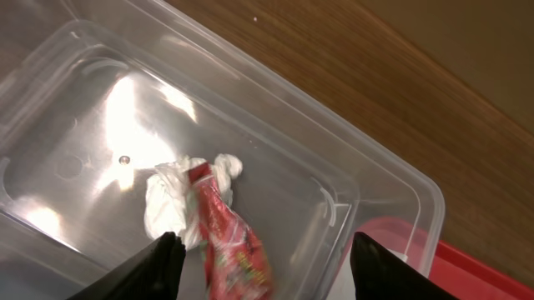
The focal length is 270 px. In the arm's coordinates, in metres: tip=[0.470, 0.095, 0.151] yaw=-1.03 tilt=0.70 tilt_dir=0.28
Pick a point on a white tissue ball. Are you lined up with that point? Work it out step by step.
White tissue ball: pixel (171, 204)
Where the gripper would land if it went straight down: (233, 227)
Offset right in the picture ≈ -0.047 m
Offset up in the picture ≈ 0.015 m
Picture right, in the arm's axes = (cos(yaw), sin(yaw)) = (cos(-1.03), sin(-1.03)) = (0.515, -0.857)
Picture up, in the arm's axes = (-sin(yaw), cos(yaw)) = (0.857, 0.515)
Move = offset right * picture right + offset up * picture up = -0.047 * (0.515, -0.857) + 0.015 * (0.857, 0.515) = (-0.011, 0.048) m
New position = tip + move = (0.470, 0.095) + (-0.011, 0.048) = (0.459, 0.143) m
Length of the move = sqrt((-0.011)^2 + 0.048^2) = 0.049 m
Lined up (within 0.02 m)? 0.049 >= 0.02, so no
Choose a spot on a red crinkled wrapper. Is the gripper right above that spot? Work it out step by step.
Red crinkled wrapper: pixel (229, 245)
Where the gripper would land if it went straight down: (233, 227)
Offset right in the picture ≈ -0.002 m
Offset up in the picture ≈ -0.013 m
Picture right, in the arm's axes = (cos(yaw), sin(yaw)) = (cos(-1.03), sin(-1.03)) = (0.515, -0.857)
Picture up, in the arm's axes = (-sin(yaw), cos(yaw)) = (0.857, 0.515)
Move = offset right * picture right + offset up * picture up = -0.002 * (0.515, -0.857) + (-0.013) * (0.857, 0.515) = (-0.012, -0.005) m
New position = tip + move = (0.470, 0.095) + (-0.012, -0.005) = (0.458, 0.090) m
Length of the move = sqrt((-0.012)^2 + (-0.005)^2) = 0.013 m
Lined up (within 0.02 m)? 0.013 < 0.02, so yes
